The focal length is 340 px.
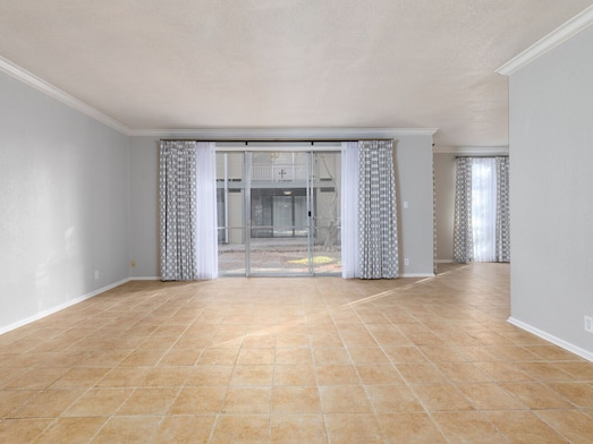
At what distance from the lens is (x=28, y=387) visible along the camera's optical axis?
2.18 meters

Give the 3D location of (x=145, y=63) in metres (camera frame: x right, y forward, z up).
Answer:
(-1.43, 3.17, 1.49)

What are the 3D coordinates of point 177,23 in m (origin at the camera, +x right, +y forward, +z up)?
(-0.89, 2.50, 1.48)

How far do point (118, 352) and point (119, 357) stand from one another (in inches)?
4.1

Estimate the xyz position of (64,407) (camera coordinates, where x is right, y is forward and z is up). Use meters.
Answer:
(-1.35, 1.97, -1.07)

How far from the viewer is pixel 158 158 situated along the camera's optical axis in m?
5.74

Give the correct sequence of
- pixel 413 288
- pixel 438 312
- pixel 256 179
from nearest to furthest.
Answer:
pixel 438 312, pixel 413 288, pixel 256 179

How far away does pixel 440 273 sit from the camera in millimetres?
6287

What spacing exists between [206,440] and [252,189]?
4.70m

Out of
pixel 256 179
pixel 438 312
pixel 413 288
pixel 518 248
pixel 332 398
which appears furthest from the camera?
pixel 256 179

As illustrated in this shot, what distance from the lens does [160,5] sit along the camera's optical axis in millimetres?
2283

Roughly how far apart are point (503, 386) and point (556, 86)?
236cm

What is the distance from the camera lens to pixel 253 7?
2334mm

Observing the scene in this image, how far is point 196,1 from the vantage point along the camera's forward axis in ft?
7.42

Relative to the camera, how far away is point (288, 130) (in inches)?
224

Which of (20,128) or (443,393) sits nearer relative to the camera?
(443,393)

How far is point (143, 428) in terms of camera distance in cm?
177

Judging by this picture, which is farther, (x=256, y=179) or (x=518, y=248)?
(x=256, y=179)

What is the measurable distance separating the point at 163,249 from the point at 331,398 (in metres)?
4.30

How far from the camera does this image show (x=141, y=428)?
1770 mm

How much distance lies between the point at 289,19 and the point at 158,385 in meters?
2.69

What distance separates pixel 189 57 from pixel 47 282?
2.91m
